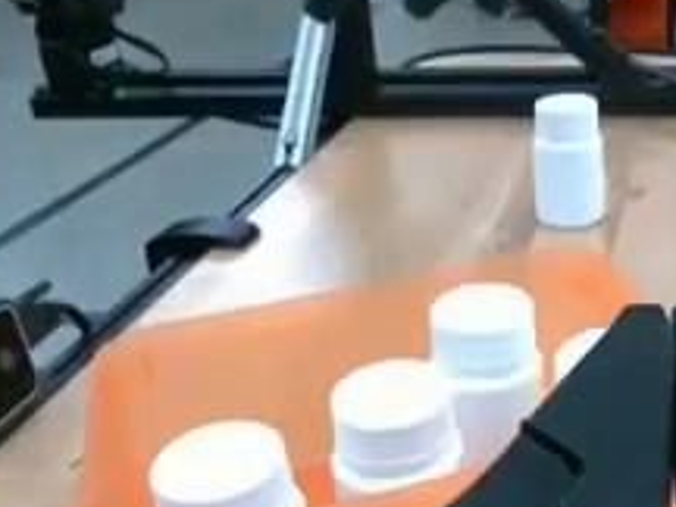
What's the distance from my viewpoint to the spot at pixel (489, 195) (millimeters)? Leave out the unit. 623
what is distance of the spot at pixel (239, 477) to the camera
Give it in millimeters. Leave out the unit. 295
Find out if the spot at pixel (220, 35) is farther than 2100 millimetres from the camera Yes.
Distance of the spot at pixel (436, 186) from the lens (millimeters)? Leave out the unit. 646
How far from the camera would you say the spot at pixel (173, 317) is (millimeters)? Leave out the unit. 539
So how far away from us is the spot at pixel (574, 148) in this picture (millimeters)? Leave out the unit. 542
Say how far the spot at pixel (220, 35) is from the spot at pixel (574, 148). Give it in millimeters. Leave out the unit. 2938
